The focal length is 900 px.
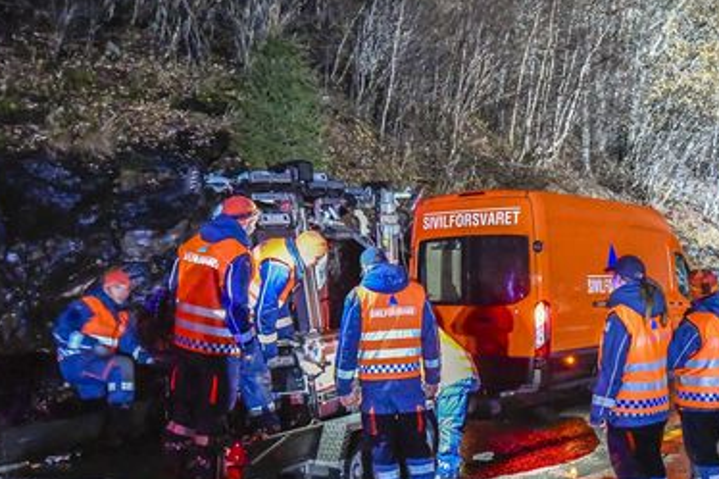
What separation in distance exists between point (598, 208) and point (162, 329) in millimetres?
5422

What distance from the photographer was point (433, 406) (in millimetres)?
6883

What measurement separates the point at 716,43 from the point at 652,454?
30515mm

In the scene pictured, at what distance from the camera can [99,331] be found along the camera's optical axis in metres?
8.30

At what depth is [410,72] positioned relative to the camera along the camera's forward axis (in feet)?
78.2

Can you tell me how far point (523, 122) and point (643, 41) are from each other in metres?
5.82

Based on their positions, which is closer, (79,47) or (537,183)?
(79,47)

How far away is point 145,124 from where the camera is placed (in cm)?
1652

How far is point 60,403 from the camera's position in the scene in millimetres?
10179

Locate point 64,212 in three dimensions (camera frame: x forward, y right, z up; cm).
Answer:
(1304, -410, 35)

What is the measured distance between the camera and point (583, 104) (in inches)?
1247

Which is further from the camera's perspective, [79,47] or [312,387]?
[79,47]

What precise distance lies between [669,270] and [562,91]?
1830 cm

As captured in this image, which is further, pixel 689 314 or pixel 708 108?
pixel 708 108

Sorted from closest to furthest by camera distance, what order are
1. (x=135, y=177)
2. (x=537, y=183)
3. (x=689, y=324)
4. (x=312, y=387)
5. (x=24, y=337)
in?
(x=689, y=324) → (x=312, y=387) → (x=24, y=337) → (x=135, y=177) → (x=537, y=183)

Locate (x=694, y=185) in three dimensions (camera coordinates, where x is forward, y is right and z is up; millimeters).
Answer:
(35854, 13557, 2190)

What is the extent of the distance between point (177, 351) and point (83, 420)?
7.62ft

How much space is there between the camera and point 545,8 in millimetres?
28127

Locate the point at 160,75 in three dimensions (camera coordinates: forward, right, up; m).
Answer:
(19.24, -4.05, 3.32)

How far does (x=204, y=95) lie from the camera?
18.9 m

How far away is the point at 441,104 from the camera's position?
2513cm

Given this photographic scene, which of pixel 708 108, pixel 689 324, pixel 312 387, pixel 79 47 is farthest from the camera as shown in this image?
pixel 708 108

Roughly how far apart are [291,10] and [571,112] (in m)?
11.3
